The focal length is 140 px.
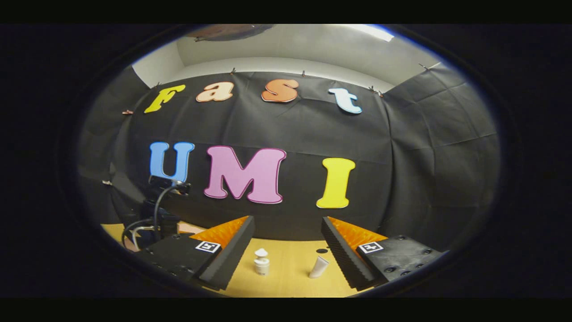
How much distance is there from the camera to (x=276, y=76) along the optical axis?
1.968 ft

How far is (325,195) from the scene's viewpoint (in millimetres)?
609

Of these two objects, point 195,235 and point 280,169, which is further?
point 280,169

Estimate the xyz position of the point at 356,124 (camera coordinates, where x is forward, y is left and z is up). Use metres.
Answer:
(0.615, -0.380, 0.293)

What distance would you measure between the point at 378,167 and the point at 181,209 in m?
1.178

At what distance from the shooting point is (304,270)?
39.5cm

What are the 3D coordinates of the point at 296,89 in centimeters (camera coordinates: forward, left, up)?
(60.6, -5.8, 51.1)

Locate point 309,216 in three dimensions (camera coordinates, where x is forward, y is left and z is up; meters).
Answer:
(0.612, -0.109, -0.244)

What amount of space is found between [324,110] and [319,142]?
20.8cm

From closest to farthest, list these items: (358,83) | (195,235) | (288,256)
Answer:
(195,235) < (288,256) < (358,83)

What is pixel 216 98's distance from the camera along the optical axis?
1.915 feet

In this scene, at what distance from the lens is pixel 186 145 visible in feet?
1.846

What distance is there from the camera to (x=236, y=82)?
0.591 meters

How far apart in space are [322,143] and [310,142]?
0.185ft

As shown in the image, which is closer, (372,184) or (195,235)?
(195,235)

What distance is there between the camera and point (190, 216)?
1.926ft

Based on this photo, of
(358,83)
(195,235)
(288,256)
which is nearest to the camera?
(195,235)

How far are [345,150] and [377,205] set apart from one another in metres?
0.427

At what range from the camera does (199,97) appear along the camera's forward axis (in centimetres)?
53.2

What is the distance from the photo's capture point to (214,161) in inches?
22.60

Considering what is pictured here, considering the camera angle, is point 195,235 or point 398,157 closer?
point 195,235

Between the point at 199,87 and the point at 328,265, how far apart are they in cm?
127.9

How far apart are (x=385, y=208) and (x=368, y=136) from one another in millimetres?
507
